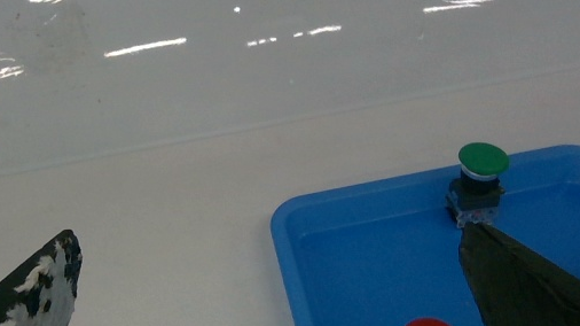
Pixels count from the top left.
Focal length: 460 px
[INFO] the green button located at column 480, row 157 width (cm): 3.8
